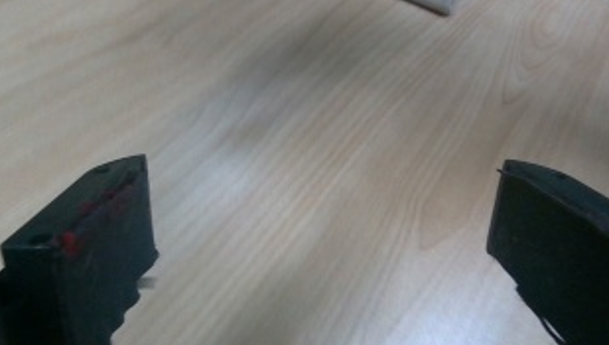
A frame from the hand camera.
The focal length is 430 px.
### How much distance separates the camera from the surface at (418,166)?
Roughly 23.2 centimetres.

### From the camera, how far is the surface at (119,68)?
I'd estimate 22.4 centimetres.

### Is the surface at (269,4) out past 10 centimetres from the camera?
yes

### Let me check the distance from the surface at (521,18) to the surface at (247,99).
Roughly 23.5 centimetres.

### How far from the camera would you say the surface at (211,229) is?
It's 18.6 centimetres away.

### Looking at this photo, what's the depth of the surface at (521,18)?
Looks like 33.4 centimetres.

